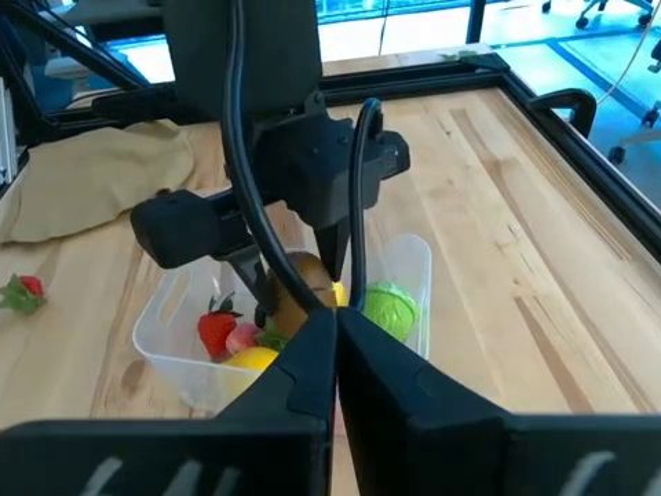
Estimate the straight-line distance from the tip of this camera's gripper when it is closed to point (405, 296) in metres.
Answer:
0.24

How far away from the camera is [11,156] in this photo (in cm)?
60.1

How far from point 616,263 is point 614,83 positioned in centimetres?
272.3

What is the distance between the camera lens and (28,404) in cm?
34.4

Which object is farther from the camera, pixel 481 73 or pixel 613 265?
pixel 481 73

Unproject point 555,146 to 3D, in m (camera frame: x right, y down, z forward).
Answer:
(0.281, -0.127, 0.585)

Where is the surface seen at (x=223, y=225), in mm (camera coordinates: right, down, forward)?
(-64, -13, 265)

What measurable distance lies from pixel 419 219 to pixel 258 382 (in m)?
0.44

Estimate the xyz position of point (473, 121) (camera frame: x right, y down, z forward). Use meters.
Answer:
(0.196, -0.175, 0.641)

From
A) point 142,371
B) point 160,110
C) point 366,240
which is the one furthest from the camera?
point 160,110

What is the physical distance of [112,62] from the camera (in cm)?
64.4

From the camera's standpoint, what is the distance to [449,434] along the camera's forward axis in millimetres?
46

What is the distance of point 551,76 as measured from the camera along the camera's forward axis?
281.9 cm

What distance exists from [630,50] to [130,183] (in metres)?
3.46

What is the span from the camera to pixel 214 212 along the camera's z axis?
10.33 inches

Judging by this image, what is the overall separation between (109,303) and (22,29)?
1.481 ft

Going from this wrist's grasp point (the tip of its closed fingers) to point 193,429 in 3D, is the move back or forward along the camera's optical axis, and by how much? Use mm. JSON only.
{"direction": "back", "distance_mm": 75}

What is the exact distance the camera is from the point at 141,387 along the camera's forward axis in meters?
0.35

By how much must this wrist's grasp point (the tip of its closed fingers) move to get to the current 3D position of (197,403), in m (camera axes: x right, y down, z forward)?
(-0.103, 0.099, 0.223)

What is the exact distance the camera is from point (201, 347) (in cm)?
38.1

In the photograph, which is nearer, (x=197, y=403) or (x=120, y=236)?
(x=197, y=403)

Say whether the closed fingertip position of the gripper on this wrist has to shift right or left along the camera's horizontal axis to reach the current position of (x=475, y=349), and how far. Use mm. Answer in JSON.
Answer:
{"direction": "right", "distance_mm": 115}

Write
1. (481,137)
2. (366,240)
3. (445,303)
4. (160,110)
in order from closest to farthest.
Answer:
(445,303), (366,240), (481,137), (160,110)

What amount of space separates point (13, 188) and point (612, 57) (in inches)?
134.64

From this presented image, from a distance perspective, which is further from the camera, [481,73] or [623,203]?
[481,73]

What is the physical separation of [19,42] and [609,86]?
2.95m

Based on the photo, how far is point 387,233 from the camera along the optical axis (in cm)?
48.1
